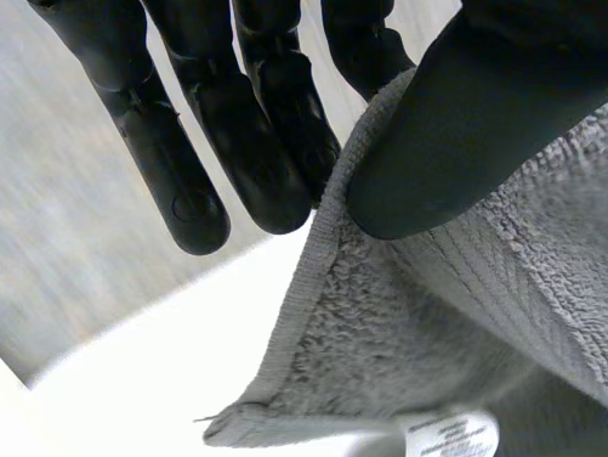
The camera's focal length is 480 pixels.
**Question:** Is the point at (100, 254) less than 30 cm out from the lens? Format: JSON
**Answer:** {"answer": false}

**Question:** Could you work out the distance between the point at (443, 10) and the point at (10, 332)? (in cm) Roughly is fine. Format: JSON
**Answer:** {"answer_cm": 74}

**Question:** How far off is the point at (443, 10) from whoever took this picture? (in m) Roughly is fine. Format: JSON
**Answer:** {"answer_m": 0.70}

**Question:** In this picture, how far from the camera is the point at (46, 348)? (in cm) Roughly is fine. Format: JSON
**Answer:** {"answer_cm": 63}

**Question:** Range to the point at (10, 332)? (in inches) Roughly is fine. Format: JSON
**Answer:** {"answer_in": 24}

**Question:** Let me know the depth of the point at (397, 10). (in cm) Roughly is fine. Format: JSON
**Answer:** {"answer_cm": 67}

